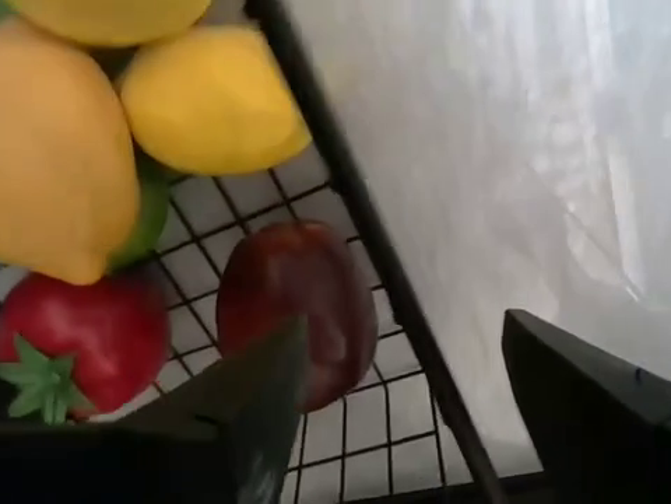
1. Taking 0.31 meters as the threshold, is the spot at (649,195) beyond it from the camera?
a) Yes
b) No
b)
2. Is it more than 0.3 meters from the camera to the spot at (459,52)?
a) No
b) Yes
a)
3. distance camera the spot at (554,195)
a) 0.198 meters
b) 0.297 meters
a)
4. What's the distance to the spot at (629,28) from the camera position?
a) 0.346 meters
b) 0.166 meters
b)
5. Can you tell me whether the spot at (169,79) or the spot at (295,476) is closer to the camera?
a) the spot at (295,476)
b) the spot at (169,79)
b)
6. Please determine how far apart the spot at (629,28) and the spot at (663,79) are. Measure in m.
0.025 meters
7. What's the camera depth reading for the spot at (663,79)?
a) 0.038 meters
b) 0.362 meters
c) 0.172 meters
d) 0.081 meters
c)
